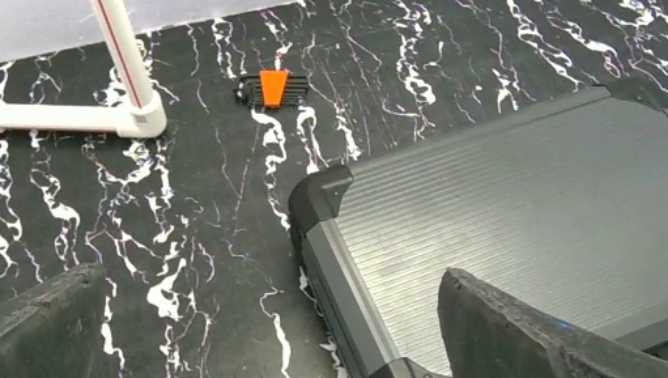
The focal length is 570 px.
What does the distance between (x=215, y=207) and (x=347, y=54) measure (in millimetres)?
246

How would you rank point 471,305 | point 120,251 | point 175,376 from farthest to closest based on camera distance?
point 120,251, point 175,376, point 471,305

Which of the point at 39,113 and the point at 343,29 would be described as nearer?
the point at 39,113

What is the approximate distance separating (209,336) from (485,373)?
0.376 metres

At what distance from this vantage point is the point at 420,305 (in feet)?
1.252

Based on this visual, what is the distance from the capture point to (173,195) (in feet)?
1.762

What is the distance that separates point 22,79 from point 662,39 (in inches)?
28.79

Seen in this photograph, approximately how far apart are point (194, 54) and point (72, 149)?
179 millimetres

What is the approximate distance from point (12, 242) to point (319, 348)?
11.90 inches

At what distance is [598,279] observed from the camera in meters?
0.398

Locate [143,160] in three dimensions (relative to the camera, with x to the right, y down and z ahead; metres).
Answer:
(-0.194, -0.029, 0.559)

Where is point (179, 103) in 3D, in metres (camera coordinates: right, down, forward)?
(-0.168, -0.092, 0.604)

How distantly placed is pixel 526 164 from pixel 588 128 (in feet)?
0.218

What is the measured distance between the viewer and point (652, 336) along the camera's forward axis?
380 mm

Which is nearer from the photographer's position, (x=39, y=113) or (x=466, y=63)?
(x=39, y=113)

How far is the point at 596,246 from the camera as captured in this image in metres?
0.414

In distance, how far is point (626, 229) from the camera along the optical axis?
0.422 meters

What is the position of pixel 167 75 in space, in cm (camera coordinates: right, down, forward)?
(-18.8, -12.8, 62.7)

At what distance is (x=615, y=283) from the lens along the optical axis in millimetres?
398

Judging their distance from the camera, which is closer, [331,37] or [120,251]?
[120,251]

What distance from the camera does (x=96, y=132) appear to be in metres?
0.572

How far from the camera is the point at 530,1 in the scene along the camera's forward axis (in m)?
0.716

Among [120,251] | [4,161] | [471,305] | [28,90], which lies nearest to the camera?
[471,305]
